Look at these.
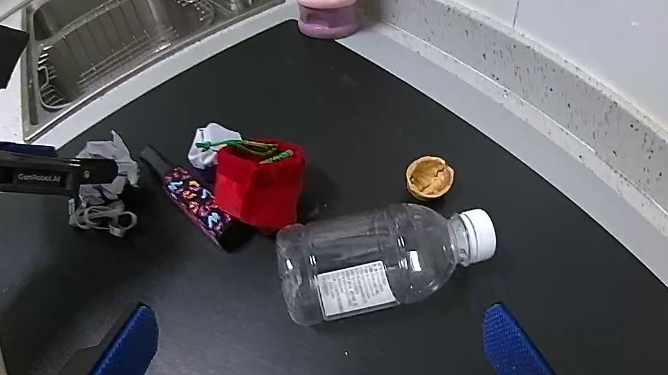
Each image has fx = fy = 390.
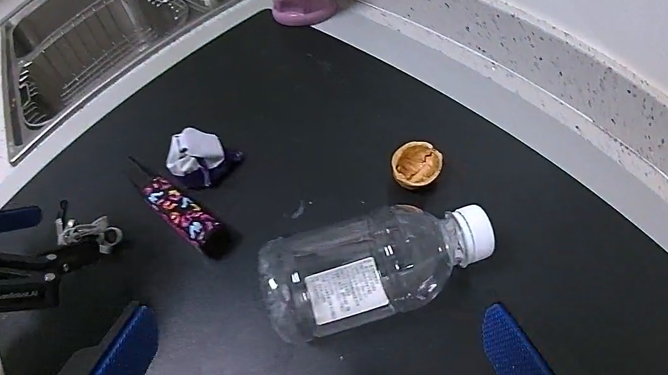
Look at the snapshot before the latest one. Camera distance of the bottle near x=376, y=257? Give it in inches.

8.2 inches

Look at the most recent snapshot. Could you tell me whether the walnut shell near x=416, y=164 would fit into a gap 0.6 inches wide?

No

